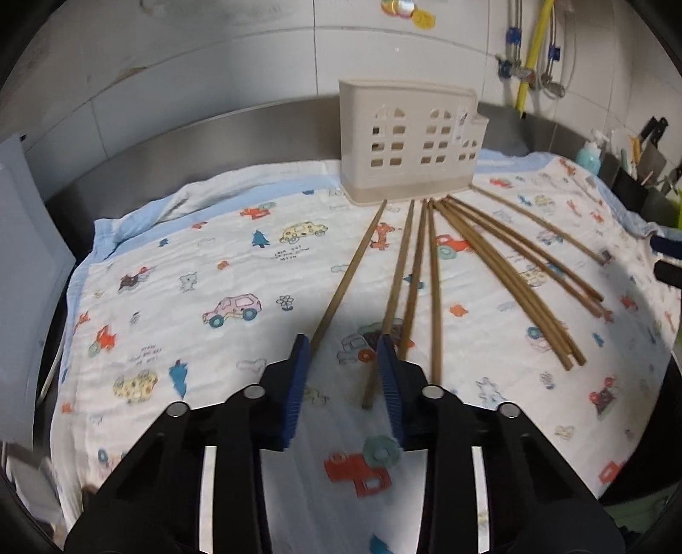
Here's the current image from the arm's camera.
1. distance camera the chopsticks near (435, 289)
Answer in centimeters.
21.1 centimeters.
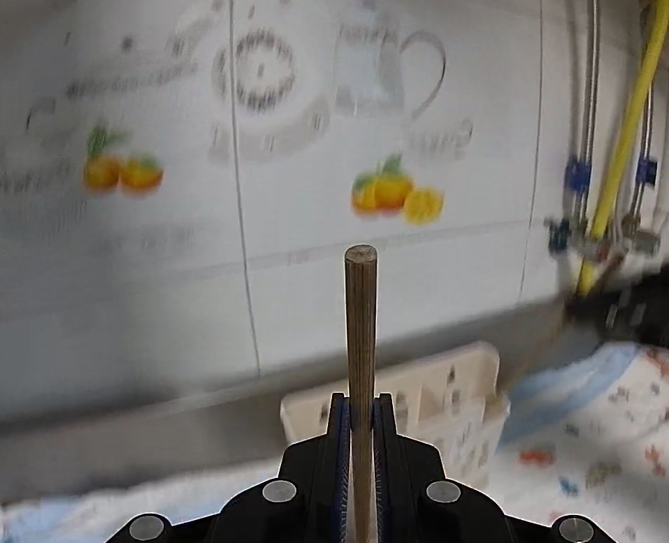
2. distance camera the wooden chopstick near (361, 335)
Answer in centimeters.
10.5 centimeters.
